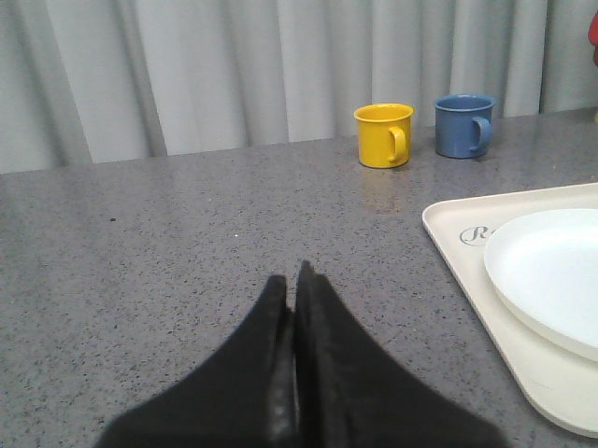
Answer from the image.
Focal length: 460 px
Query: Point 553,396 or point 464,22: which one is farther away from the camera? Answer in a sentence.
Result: The farther one is point 464,22.
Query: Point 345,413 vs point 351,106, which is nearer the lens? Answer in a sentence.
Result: Point 345,413 is in front.
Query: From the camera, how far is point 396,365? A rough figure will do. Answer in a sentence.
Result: It's about 8 cm away.
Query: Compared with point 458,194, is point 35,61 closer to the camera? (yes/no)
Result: no
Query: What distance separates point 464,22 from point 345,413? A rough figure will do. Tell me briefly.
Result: Just about 72 cm.
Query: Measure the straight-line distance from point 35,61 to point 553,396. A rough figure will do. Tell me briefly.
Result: Just about 76 cm.
